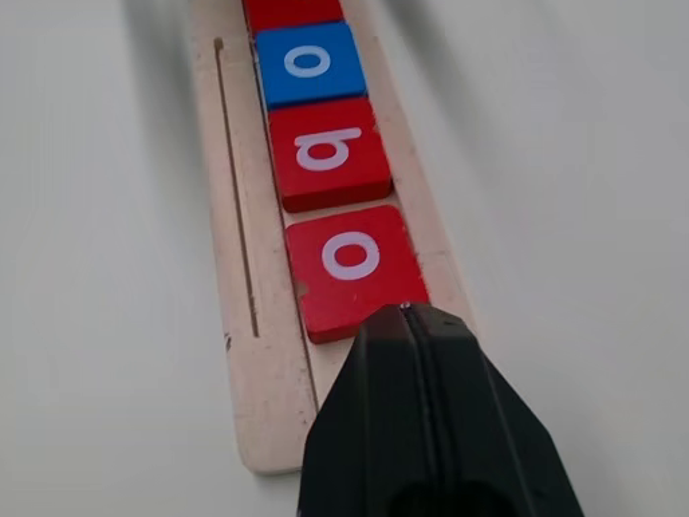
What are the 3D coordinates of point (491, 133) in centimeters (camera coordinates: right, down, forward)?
(4.4, -3.8, 15.9)

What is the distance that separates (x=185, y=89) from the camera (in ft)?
0.55

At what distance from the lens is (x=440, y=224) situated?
135mm

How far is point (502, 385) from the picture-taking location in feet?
0.24

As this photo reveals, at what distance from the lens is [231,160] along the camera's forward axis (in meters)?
0.14

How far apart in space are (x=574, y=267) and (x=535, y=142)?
1.64 inches

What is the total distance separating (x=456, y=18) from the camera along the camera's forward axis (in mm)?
181

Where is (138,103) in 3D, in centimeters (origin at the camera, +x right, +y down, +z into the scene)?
(-6.4, -4.8, 16.6)

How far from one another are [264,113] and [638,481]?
5.15 inches

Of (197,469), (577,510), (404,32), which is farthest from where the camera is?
(404,32)

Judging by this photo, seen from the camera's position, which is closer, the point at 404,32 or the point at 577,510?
the point at 577,510

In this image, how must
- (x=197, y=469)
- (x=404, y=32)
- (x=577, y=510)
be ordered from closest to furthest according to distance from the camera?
(x=577, y=510), (x=197, y=469), (x=404, y=32)

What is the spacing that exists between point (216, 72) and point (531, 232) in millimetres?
101

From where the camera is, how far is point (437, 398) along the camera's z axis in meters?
0.07

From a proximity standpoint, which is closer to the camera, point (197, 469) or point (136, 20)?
point (197, 469)

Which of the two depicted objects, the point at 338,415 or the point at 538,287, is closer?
the point at 338,415

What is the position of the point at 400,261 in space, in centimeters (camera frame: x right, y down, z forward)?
(1.3, 0.1, 12.4)

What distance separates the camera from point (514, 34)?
0.583 feet

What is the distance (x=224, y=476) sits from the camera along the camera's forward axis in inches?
4.57

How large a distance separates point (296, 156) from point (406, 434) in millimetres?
89

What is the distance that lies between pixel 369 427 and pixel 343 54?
118 mm

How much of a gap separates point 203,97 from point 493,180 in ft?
0.28

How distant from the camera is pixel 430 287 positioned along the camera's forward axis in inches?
4.94
